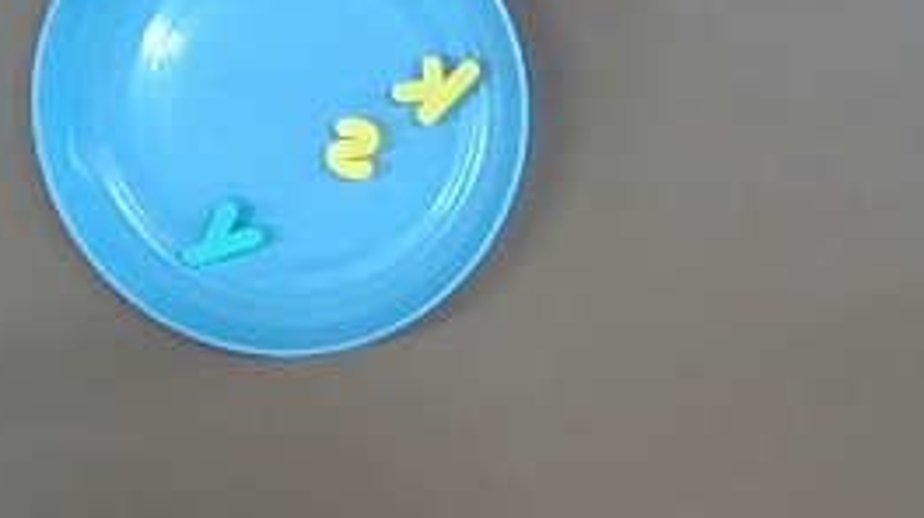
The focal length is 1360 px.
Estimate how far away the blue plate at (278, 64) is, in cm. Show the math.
Actual size: about 19.7 cm
Opposite edges: (33, 108), (526, 108)
Size in the image = 526 - 33 = 493 px
Depth = focal length * actual size / size in the image = 1360 * 19.7 / 493 = 54.3 cm
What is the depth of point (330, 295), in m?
0.567
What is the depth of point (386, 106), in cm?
55.8
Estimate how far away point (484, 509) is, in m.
0.593
